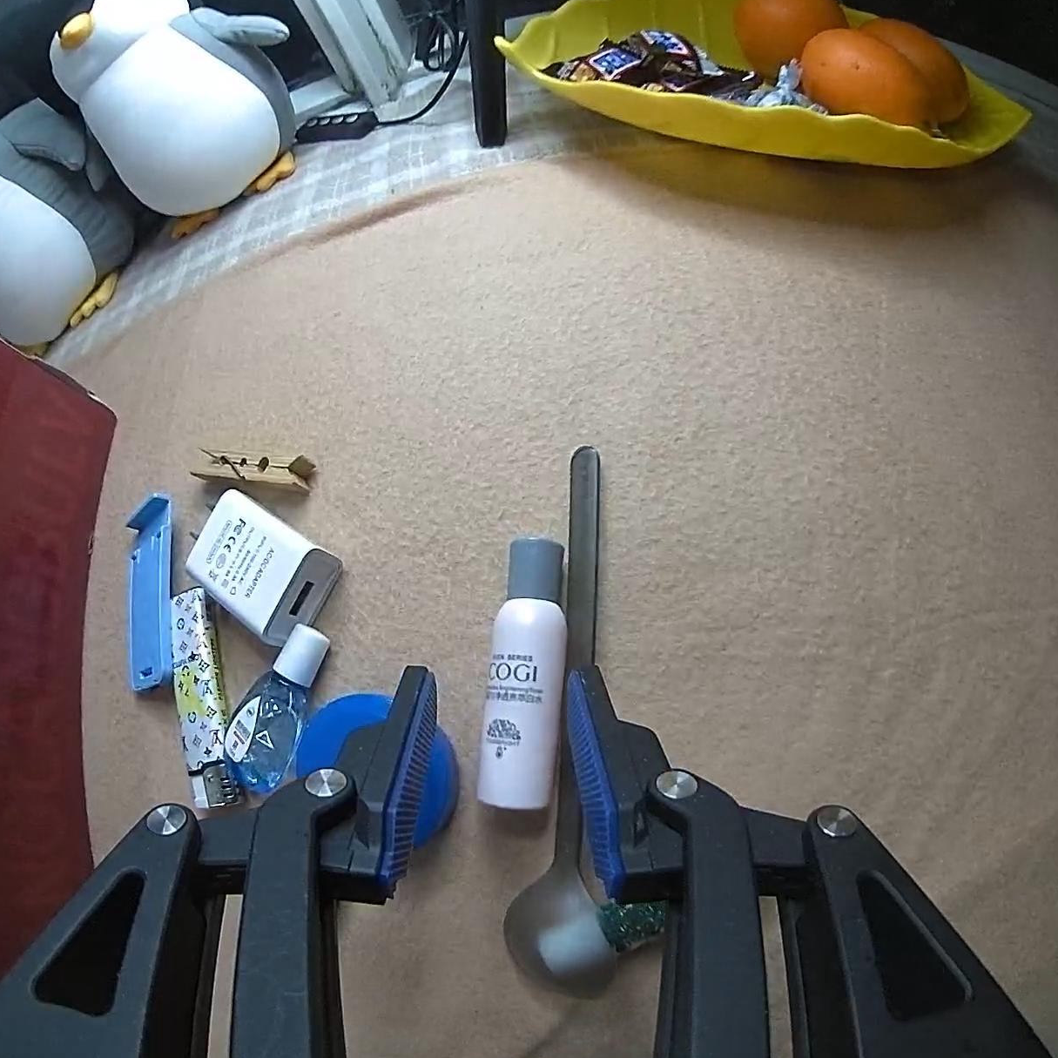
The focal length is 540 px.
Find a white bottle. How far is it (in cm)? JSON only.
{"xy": [519, 745], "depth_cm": 12.7}
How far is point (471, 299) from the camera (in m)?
0.195
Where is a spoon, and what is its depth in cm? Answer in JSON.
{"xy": [552, 930], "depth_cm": 11.6}
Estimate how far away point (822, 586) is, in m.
0.136
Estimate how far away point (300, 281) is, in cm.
22.8
